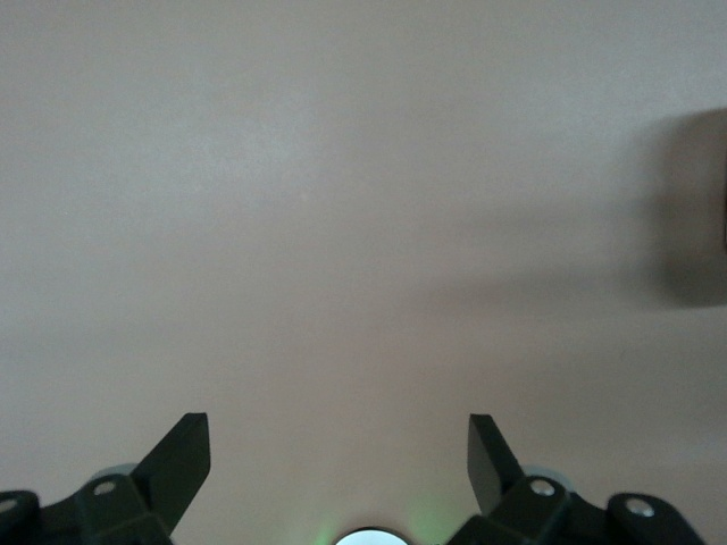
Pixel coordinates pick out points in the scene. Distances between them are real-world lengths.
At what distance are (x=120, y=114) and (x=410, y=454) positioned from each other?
23.68 inches

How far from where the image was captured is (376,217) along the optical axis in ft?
1.87

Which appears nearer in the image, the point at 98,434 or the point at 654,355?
the point at 654,355

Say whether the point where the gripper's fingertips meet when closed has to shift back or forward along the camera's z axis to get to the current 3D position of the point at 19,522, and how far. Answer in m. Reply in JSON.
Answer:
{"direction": "back", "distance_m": 0.069}

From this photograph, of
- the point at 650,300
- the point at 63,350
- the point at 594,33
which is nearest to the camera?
the point at 594,33

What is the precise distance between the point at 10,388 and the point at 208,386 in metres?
0.30

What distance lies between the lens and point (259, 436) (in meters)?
0.63

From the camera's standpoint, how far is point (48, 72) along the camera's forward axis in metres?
0.56

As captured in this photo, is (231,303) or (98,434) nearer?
(231,303)

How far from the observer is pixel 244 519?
0.66 m

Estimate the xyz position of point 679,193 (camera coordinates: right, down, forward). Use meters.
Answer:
(0.396, -0.106, 0.552)

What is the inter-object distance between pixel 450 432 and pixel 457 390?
6.3 cm

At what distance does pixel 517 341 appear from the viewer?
590mm

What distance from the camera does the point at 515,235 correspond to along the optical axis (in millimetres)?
568

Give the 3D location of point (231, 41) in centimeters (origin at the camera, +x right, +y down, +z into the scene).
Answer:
(-16.8, -29.2, 54.1)

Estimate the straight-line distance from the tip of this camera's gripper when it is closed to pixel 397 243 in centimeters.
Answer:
42.6

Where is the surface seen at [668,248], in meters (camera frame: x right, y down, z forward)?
(0.389, -0.038, 0.563)

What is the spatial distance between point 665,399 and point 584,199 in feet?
0.98

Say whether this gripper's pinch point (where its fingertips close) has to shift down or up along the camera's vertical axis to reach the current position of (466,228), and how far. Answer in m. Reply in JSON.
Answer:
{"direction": "up", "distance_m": 0.125}

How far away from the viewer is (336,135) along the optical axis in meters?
0.55

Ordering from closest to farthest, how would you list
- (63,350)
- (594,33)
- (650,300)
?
1. (594,33)
2. (650,300)
3. (63,350)

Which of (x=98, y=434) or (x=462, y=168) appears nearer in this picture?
(x=462, y=168)

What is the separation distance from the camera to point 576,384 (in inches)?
23.48

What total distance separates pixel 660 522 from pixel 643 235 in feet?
1.85

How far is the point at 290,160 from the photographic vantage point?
562mm

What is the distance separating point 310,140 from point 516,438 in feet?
1.61

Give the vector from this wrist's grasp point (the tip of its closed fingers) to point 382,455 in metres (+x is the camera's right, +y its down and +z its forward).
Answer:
(0.032, 0.193, 0.463)
